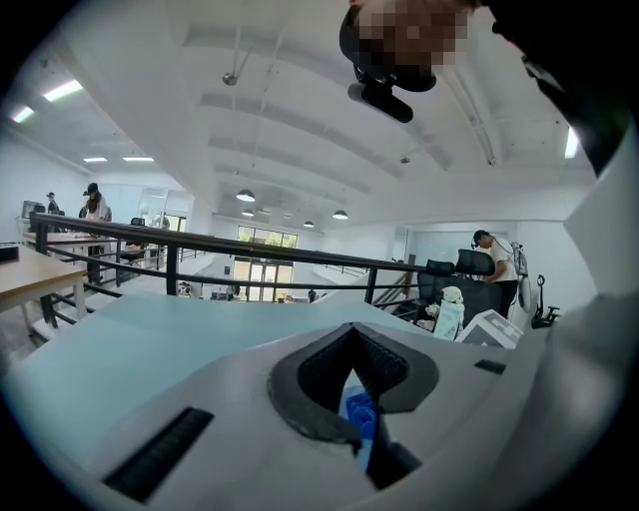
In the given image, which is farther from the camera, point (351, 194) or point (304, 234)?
point (304, 234)

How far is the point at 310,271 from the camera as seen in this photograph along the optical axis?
704.8 cm

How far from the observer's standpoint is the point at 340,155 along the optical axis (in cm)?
381.2

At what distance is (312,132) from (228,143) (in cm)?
244.6

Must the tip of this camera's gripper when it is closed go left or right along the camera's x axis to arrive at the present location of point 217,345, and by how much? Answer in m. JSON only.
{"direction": "left", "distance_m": 0.266}

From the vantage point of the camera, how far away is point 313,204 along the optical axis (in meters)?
6.56

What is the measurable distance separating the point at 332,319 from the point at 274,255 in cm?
49.4

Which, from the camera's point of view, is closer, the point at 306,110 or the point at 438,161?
the point at 306,110

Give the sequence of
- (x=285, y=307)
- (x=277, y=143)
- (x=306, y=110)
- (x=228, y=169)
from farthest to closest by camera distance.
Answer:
(x=228, y=169), (x=277, y=143), (x=306, y=110), (x=285, y=307)

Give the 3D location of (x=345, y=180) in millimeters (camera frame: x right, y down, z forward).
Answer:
(1008, -2465, 4949)

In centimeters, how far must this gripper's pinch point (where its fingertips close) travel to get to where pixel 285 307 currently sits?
61.3

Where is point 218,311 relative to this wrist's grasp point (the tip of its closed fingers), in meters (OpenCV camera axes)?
(-0.382, 0.181, 0.374)

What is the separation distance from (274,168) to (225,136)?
1804 mm

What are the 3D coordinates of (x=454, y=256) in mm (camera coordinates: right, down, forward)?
(4544, 230, 3941)

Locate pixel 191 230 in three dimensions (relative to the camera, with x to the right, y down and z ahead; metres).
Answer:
(-4.059, -0.646, 3.987)

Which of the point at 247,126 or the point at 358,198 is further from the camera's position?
the point at 358,198

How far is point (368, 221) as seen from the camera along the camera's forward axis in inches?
208.40

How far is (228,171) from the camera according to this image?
178.53 inches

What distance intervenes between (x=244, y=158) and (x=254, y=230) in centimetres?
304.2

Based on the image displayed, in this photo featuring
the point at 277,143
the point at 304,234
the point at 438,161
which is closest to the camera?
the point at 438,161

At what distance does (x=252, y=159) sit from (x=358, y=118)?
3279mm

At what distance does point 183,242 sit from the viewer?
63.3 centimetres

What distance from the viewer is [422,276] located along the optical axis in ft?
4.93

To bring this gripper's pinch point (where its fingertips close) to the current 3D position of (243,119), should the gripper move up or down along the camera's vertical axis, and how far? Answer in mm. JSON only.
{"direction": "up", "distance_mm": 3054}

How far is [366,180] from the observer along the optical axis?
15.890ft

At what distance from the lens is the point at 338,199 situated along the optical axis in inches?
241.32

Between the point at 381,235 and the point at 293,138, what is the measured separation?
4.07 metres
